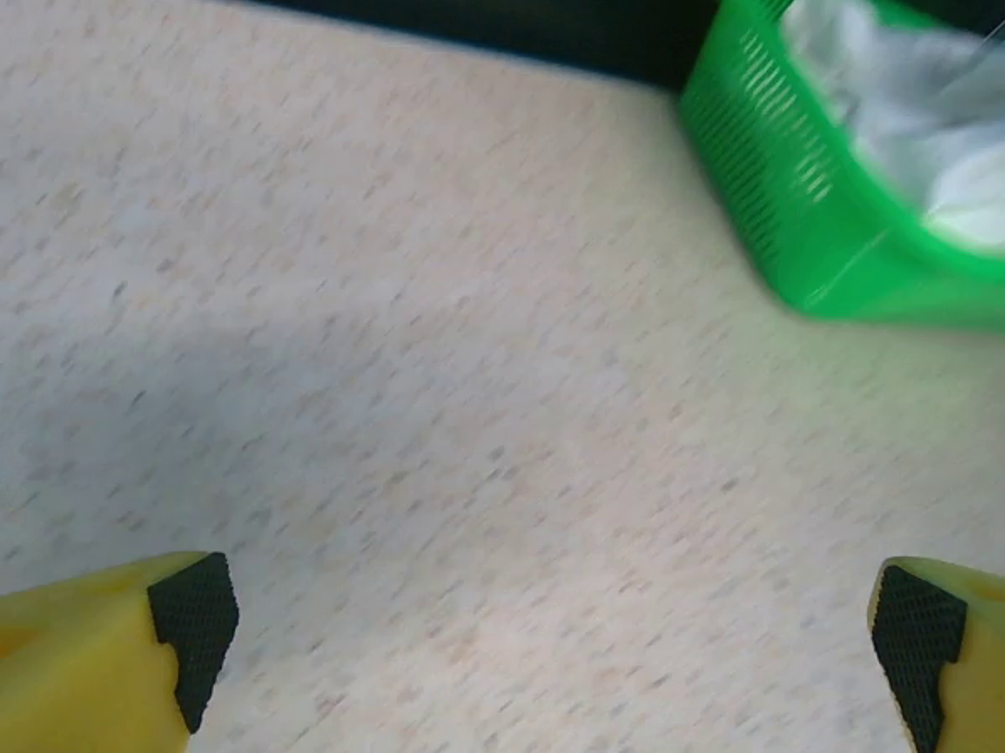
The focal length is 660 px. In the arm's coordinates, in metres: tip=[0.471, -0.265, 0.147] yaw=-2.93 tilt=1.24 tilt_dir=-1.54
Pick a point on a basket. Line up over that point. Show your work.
Basket: pixel (807, 199)
Going straight down, the gripper lands at: (347, 734)
Error right in the image ~ 0.166 m
Error up in the image ~ 0.243 m
Image right, in the arm's axes = (cos(yaw), sin(yaw)) = (cos(-2.93), sin(-2.93)) = (-0.978, -0.210)
Image up, in the arm's axes = (-sin(yaw), cos(yaw)) = (0.210, -0.978)
Move = error right * image right + error up * image up = 0.166 * (-0.978, -0.210) + 0.243 * (0.210, -0.978) = (-0.111, -0.273) m
New position = tip + move = (0.471, -0.265) + (-0.111, -0.273) = (0.360, -0.538) m
Distance to move = sqrt((-0.111)**2 + (-0.273)**2) = 0.295 m
Already lined up (within 0.02 m)? 0.295 >= 0.02, so no
